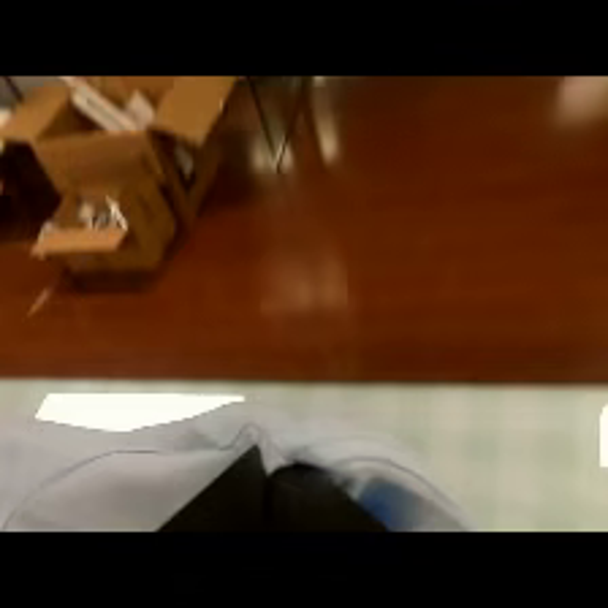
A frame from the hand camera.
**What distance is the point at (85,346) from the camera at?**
2.06 m.

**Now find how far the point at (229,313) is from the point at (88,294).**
0.59 m.

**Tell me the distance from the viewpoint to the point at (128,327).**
2.07 m.

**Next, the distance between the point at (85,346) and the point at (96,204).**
0.64 m.

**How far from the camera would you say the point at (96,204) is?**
2.40 m.

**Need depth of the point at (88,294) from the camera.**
2.24 m.

